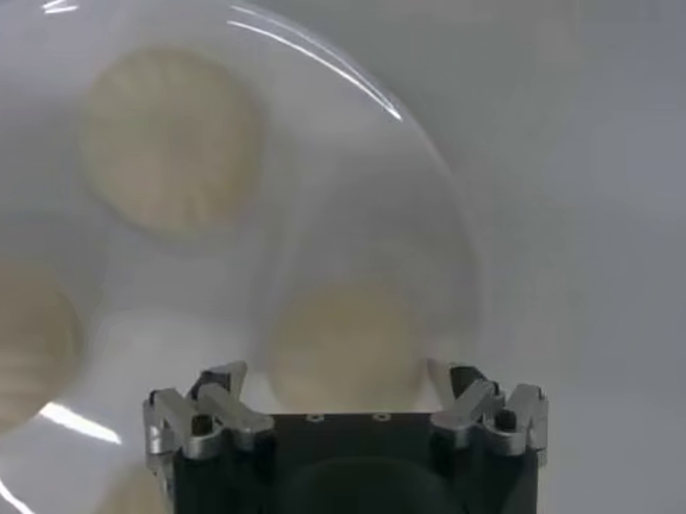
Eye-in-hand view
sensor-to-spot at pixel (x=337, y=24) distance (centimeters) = 25.0
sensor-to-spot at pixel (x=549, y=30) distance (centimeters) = 28.4
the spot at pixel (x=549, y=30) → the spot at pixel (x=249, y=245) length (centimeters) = 22.1
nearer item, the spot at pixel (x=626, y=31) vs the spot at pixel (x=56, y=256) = spot at pixel (x=56, y=256)
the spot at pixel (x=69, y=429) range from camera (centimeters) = 20.6
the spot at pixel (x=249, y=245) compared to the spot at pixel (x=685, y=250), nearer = spot at pixel (x=249, y=245)
